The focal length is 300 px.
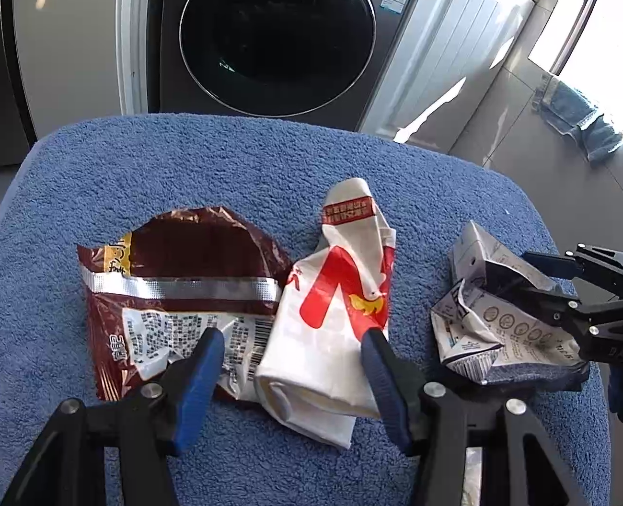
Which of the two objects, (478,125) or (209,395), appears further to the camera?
(478,125)

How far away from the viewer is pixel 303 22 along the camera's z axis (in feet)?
1.751

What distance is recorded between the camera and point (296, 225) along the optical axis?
0.184 metres

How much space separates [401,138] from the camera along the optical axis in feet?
3.099

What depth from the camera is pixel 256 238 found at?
0.136 metres

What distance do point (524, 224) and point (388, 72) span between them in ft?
2.131

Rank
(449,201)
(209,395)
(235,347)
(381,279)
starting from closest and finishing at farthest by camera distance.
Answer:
(209,395) → (235,347) → (381,279) → (449,201)

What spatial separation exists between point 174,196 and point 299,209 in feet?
0.272

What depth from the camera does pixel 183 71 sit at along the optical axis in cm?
58.4

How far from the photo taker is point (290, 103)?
0.724 metres

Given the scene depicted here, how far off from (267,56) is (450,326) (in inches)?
27.92

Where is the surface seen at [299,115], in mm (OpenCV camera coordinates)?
(-29, -385, 761)

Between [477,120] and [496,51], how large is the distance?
0.278 meters

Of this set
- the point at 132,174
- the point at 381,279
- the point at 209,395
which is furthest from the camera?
the point at 132,174

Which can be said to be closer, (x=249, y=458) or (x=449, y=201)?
(x=249, y=458)

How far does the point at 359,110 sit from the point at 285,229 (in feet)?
2.470

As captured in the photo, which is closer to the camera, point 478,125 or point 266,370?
point 266,370

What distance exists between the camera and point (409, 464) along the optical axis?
0.119 meters

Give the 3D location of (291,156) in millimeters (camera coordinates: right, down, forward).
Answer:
(-15, -76, 222)

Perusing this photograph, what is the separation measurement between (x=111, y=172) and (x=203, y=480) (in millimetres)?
196

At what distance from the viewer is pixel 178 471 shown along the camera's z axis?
92mm

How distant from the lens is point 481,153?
86.0 centimetres

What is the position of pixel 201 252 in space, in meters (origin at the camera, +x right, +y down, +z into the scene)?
(-0.051, 0.000, 0.130)
